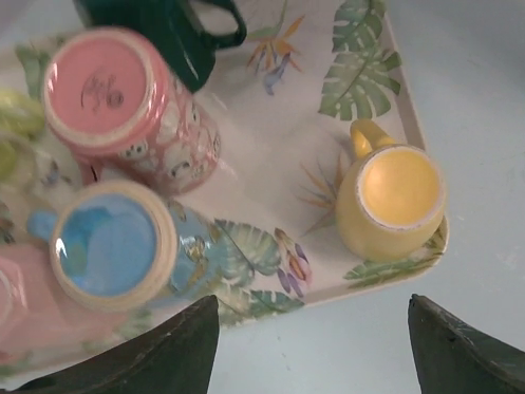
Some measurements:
### Is the fingertip distance to the leaf-print tray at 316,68 shorter than 17 cm?
no

### how far forward along the approach axis is the yellow mug at 391,203 relative to the finger tips
Use centimetres.
10.8 cm

### How far should you strafe to line up with the yellow mug at 391,203 in centimetres?
right: 4.8 cm

